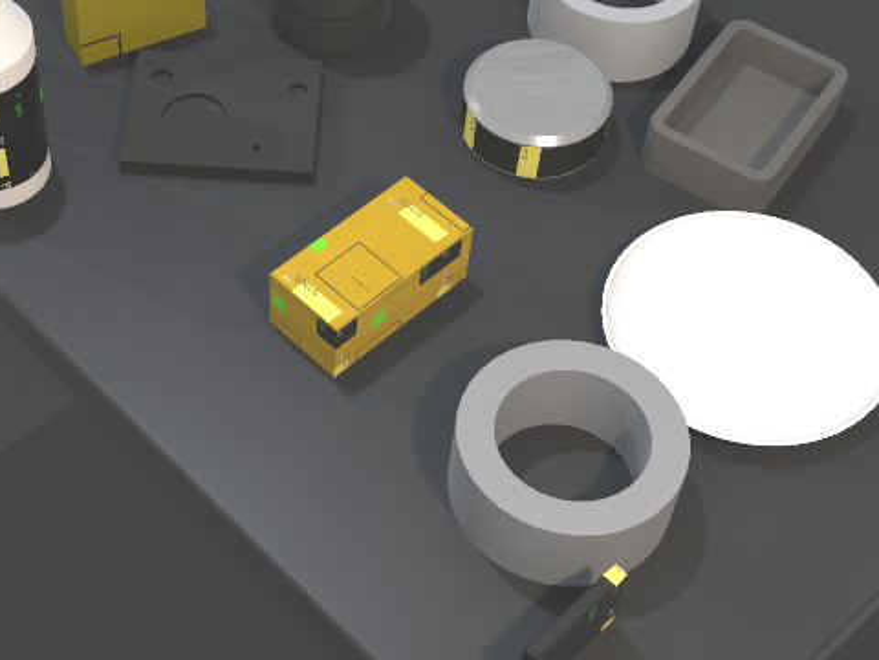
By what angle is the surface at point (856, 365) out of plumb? Approximately 73°.
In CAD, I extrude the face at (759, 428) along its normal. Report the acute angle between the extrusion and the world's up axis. Approximately 19°.
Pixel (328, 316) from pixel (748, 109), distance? Approximately 31.1 centimetres.
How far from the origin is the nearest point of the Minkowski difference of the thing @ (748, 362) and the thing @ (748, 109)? Approximately 0.8 centimetres.
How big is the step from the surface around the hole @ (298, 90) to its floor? Approximately 0.3 centimetres.
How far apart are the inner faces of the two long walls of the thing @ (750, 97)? Approximately 6.2 centimetres.
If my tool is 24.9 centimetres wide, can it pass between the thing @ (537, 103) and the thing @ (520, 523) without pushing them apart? No.
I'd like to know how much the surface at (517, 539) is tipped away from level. Approximately 90°.
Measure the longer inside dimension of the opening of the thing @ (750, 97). Approximately 9.7 centimetres.
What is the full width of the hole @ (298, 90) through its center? Approximately 1.2 centimetres.
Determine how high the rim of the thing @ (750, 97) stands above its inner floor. Approximately 2.5 centimetres.
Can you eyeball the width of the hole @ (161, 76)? Approximately 1.3 centimetres.
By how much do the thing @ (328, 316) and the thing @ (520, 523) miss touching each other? Approximately 6.8 centimetres.
